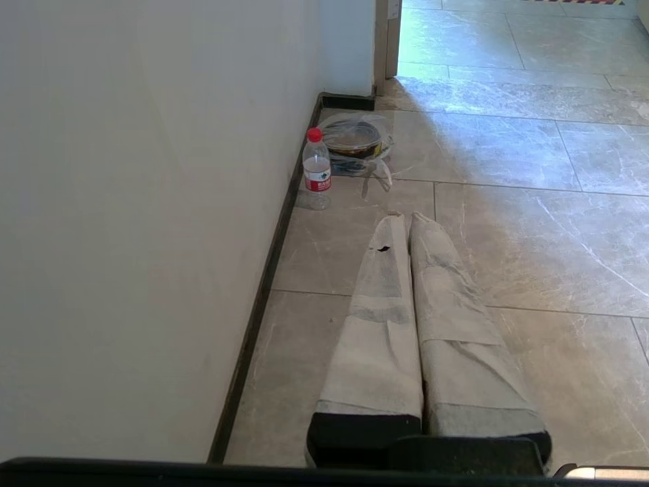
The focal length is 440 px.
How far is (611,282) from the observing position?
92.5 cm

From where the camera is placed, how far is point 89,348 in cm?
40.7

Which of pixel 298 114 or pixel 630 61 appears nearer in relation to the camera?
pixel 298 114

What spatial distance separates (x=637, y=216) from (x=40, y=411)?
1.267 meters

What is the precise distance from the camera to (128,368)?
46.8 centimetres

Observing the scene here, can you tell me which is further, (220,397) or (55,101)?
(220,397)

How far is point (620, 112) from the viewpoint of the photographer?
1.410m

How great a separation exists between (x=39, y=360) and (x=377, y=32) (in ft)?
4.315

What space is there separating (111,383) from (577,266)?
0.950m

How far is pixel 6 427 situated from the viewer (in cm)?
32.7

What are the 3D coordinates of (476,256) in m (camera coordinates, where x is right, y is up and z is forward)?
(0.358, -0.031, 1.002)

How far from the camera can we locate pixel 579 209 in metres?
1.093

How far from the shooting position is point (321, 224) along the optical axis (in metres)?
1.099

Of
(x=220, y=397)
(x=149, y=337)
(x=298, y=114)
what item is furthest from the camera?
(x=298, y=114)

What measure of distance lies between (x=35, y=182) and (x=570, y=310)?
928 millimetres

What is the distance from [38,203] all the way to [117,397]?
0.700 ft

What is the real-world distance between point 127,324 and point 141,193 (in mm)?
134

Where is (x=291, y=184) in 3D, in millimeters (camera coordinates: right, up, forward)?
(-82, 153, 1154)

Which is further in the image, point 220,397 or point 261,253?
point 261,253

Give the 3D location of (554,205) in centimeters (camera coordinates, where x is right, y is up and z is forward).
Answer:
(60.4, 9.9, 110.6)

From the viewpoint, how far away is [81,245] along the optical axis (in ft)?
1.275

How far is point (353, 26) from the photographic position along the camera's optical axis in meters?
1.313

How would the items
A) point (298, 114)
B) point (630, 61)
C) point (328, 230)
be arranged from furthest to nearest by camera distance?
point (630, 61)
point (298, 114)
point (328, 230)
